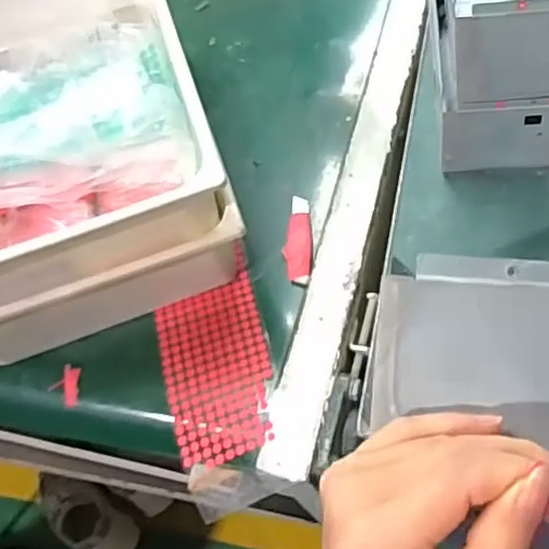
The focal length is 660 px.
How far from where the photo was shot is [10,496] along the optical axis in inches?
55.47

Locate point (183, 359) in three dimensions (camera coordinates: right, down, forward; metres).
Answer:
(-0.077, 0.074, 0.647)

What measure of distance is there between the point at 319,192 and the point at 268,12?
0.301 m

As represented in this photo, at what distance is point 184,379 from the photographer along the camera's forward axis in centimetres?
64.0

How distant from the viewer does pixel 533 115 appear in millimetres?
573

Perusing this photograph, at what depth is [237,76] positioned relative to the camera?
80.6cm

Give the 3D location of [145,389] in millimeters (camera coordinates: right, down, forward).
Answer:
(-115, 104, 679)

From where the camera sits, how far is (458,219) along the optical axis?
648mm

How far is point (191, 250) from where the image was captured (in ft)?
1.945

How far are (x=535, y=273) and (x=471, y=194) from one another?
16.31 inches

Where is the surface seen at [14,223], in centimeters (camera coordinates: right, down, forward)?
(-22.3, -5.0, 64.1)

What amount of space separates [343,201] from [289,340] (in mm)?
156

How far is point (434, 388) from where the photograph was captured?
0.270m

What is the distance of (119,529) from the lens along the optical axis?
4.229 ft

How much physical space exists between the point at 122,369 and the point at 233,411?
0.407 ft

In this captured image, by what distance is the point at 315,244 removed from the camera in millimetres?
670

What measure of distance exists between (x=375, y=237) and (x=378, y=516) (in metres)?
0.459

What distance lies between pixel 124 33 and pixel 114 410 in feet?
1.172
